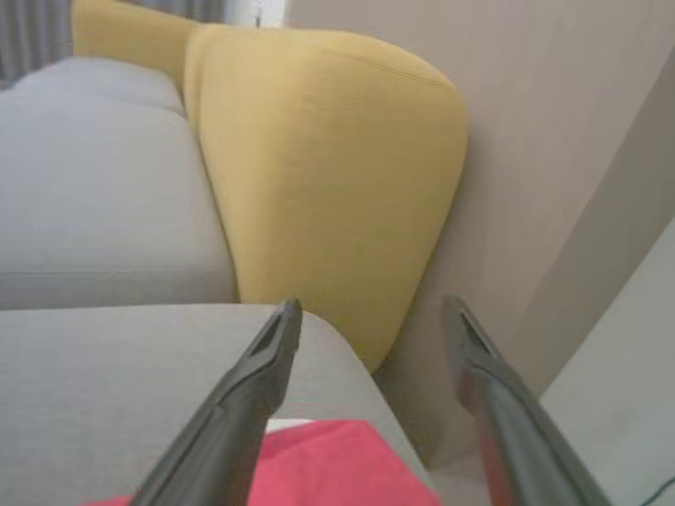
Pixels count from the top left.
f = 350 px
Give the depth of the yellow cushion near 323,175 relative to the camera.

About 18.5 inches.

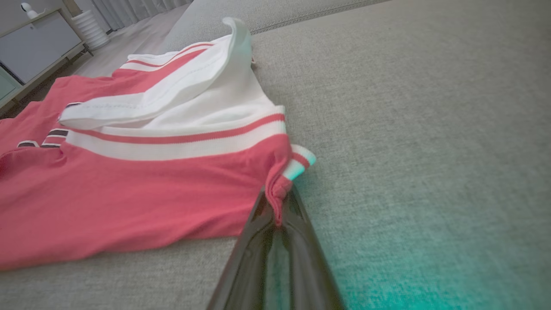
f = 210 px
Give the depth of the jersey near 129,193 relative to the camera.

About 4.3 inches.

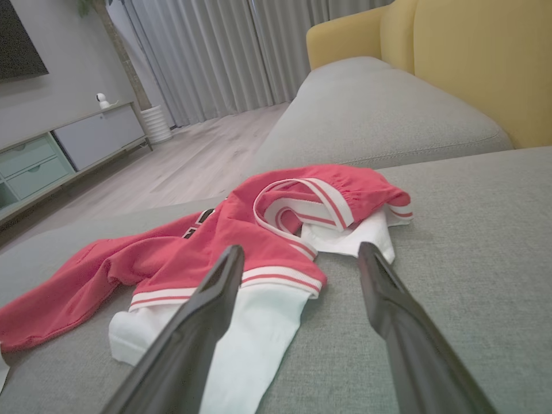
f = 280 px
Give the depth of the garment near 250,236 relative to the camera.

About 9.6 inches.

